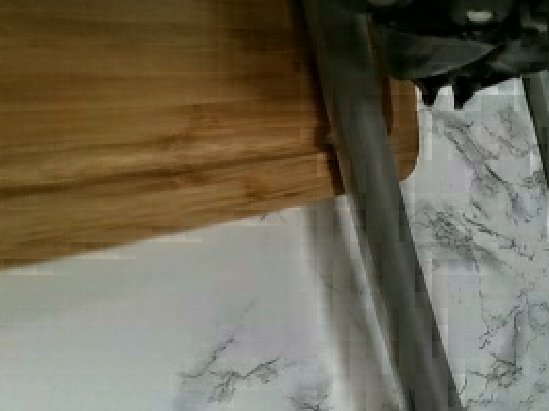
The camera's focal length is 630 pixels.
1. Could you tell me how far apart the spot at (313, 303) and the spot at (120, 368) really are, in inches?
approx. 2.7 in
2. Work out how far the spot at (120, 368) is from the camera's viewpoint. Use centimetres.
approx. 17.0 cm
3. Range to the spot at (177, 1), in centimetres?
approx. 17.7 cm
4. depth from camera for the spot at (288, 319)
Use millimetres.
approx. 205 mm
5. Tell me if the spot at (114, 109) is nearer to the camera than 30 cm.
yes
